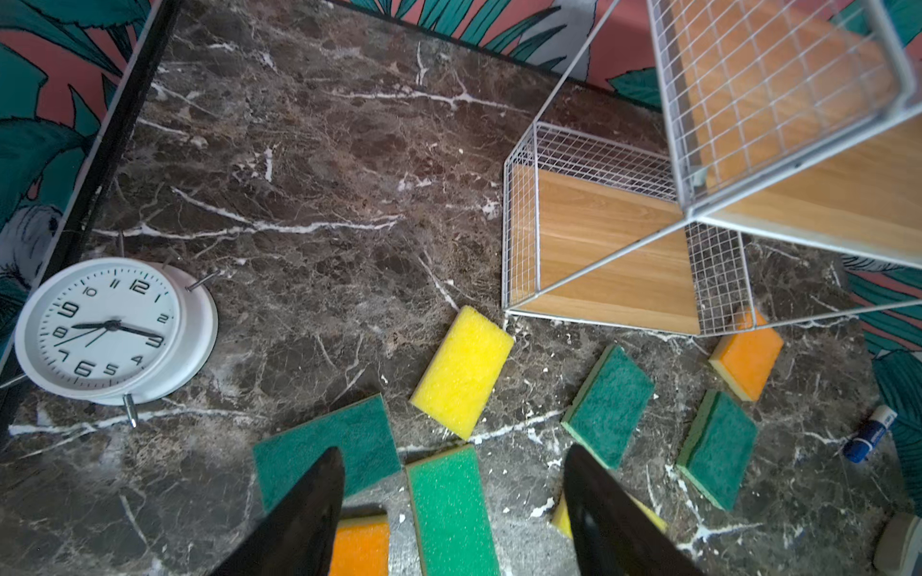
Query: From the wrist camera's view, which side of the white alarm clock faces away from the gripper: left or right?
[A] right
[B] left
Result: [B]
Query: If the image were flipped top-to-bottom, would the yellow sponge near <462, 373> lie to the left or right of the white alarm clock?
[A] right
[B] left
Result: [A]
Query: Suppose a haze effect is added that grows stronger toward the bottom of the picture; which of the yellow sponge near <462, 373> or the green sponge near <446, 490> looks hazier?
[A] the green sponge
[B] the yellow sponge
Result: [A]
